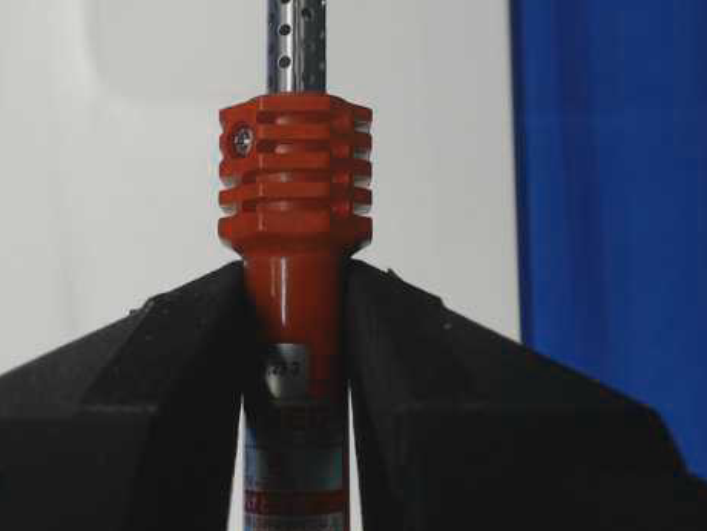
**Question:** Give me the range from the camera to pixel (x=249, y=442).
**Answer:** 14.8 cm.

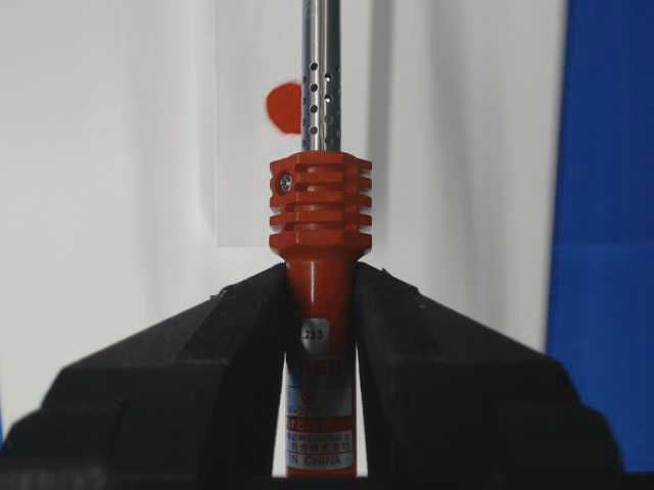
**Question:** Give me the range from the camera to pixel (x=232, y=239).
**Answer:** 25.5 cm.

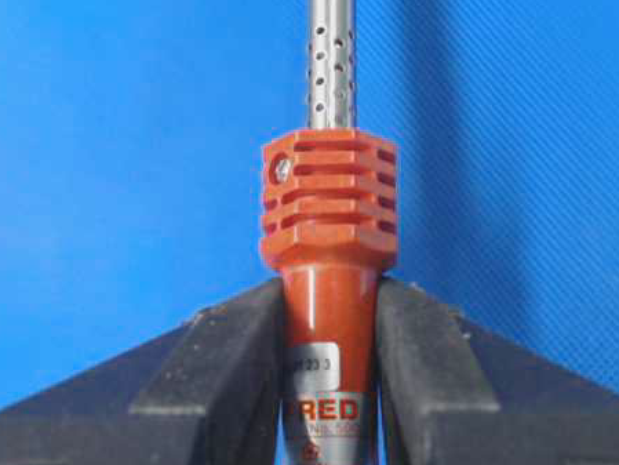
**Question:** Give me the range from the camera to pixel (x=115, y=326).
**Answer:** 18.0 cm.

